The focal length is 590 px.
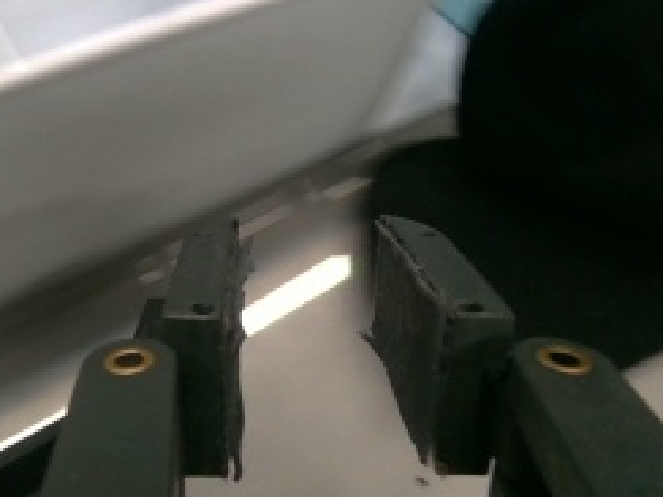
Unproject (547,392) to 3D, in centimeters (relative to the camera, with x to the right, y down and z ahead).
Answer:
(2.2, 1.5, 6.5)

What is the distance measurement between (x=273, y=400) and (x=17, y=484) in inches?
3.46

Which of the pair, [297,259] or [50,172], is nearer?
[50,172]

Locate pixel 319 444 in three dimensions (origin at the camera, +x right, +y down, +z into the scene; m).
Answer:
(-0.003, 0.046, 0.141)

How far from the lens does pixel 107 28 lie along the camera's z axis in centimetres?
17.7

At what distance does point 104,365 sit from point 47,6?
139 mm

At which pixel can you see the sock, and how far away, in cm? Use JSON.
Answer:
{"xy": [626, 153], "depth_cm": 17.8}

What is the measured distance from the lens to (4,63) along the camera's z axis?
0.159 metres

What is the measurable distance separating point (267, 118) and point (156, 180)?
0.100 feet

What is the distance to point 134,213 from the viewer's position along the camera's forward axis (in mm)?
135

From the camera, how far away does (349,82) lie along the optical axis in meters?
0.150

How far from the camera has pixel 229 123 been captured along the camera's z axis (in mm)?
129

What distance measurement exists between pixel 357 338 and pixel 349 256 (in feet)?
0.080

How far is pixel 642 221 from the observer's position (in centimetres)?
18.2

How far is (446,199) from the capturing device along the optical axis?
0.186 m

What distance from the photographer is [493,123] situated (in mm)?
186

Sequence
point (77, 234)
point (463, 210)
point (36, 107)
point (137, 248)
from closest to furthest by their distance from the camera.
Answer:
point (36, 107) < point (77, 234) < point (137, 248) < point (463, 210)
